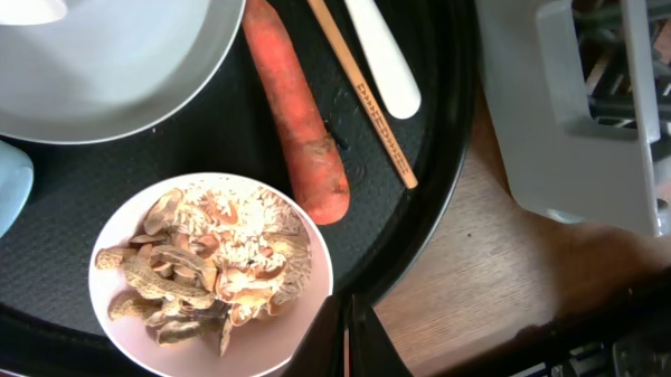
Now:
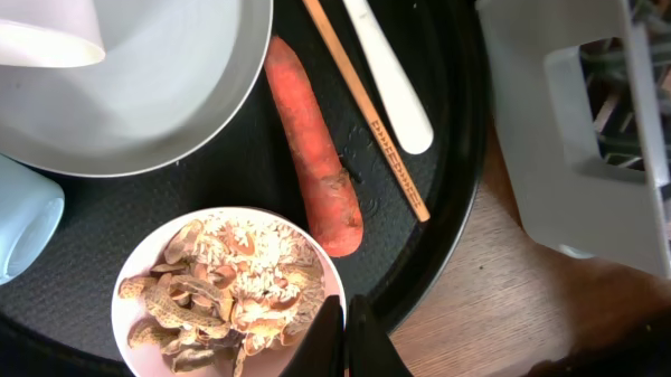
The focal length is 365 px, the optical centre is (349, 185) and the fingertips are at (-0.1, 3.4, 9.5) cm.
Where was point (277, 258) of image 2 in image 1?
[261, 227]
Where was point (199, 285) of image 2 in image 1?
[180, 255]
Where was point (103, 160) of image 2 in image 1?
[72, 126]
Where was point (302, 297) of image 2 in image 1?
[288, 266]
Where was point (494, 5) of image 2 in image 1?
out of view
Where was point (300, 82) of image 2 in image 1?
[281, 41]
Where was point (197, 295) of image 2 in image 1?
[179, 266]
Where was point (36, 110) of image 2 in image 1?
out of view
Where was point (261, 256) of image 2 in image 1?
[244, 225]
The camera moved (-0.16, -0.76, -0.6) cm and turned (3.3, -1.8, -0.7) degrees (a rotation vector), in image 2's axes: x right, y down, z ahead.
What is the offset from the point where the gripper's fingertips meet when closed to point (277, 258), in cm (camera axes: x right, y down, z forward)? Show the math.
In image 1: (261, 227)
Lens distortion: small
With the camera's turn undone = (261, 227) rotated by (-3.3, 1.8, 0.7) degrees = (272, 247)
Shift in y = 247 - 258 = -11 px
Pixels from centre = 247 - 185 = 62 px
Depth = (focal length * move down - pixels from centre * move ahead) / shift = (365 * (-0.76) - 62 * (-0.6)) / (-11) = (-277.4 - (-37.2)) / (-11) = -240.2 / (-11) = 21.8 cm
Right of the camera = (x - centre x) * depth / focal length = (277 - 349) * 21.8 / 365 = -4.3 cm
Down from the camera = (y - centre y) * depth / focal length = (258 - 185) * 21.8 / 365 = 4.4 cm
Offset = (right, down, depth) - fingertips = (-4.3, 4.4, 21.8) - (-0.1, 3.4, 9.5) = (-4.2, 1.0, 12.3) cm
Would the fingertips close on that exact spot? no
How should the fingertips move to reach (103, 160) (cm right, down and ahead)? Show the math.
In image 1: (72, 126)
Lens distortion: small
With the camera's turn undone = (72, 126) rotated by (-3.3, 1.8, 0.7) degrees = (92, 145)
Shift in y = 145 - 160 = -15 px
Pixels from centre = 145 - 185 = -40 px
Depth = (focal length * move down - pixels from centre * move ahead) / shift = (365 * (-0.76) - (-40) * (-0.6)) / (-15) = (-277.4 - 24) / (-15) = -301.4 / (-15) = 20.1 cm
Right of the camera ≈ -13.8 cm
Down from the camera ≈ -1.4 cm
Offset = (right, down, depth) - fingertips = (-13.8, -1.4, 20.1) - (-0.1, 3.4, 9.5) = (-13.7, -4.8, 10.6) cm
Would the fingertips close on that exact spot? no
